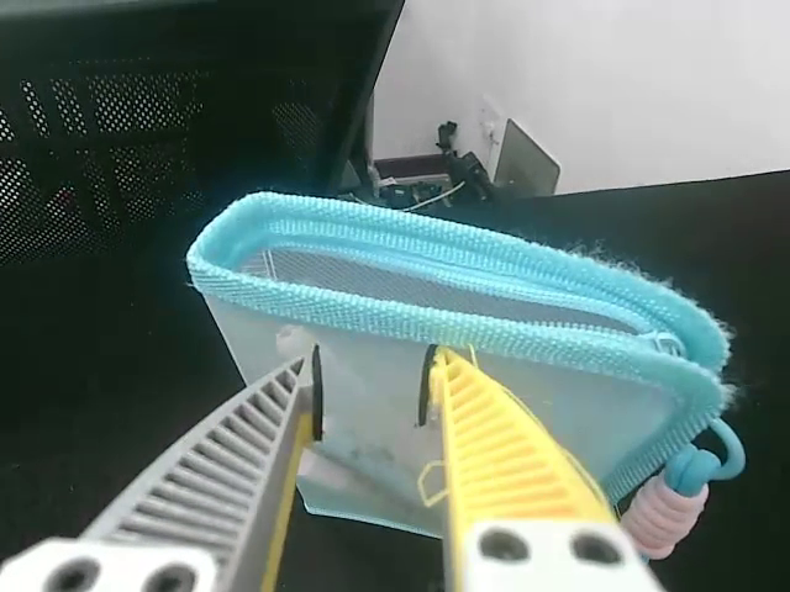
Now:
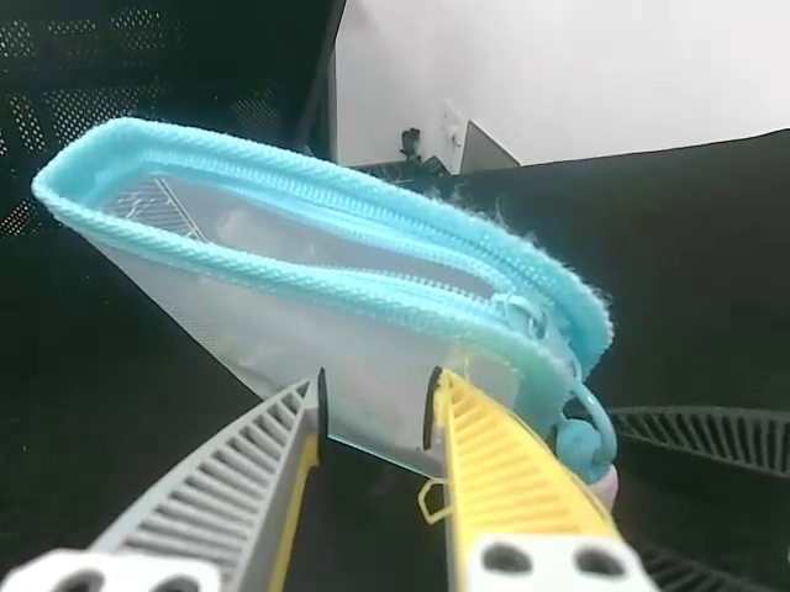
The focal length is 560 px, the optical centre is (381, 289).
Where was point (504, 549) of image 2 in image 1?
on the gripper
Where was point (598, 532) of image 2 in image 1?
on the gripper
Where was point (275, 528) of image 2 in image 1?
on the gripper
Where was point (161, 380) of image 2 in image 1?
hidden
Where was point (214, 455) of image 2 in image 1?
on the gripper
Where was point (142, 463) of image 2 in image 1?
hidden
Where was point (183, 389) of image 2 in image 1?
hidden
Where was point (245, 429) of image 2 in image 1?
on the gripper
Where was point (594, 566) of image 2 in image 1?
on the gripper
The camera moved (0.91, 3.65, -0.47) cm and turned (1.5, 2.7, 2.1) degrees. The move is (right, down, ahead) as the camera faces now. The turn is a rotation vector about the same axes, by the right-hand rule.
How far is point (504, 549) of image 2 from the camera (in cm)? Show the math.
Match in image 1: it moves with the camera, so can't triangulate
Estimated depth ≈ 8.2 cm
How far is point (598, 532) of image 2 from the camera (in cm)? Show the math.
Match in image 1: it moves with the camera, so can't triangulate
Estimated depth ≈ 8.9 cm
